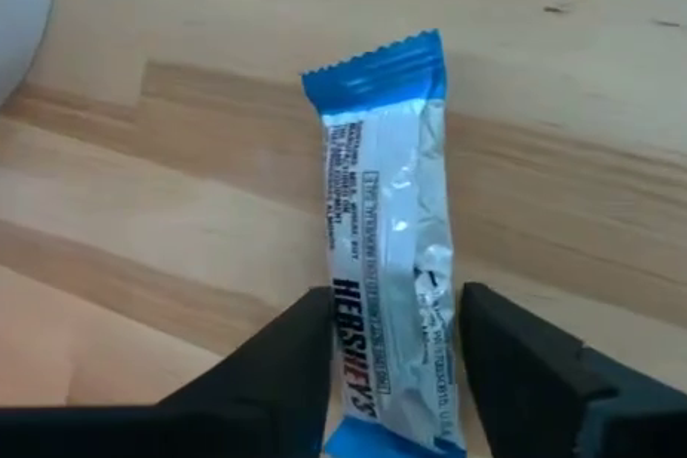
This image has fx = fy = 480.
Q: What is the distance that the fingertips are from the blue-white candy bar at (383, 254)?
A: about 2.1 centimetres
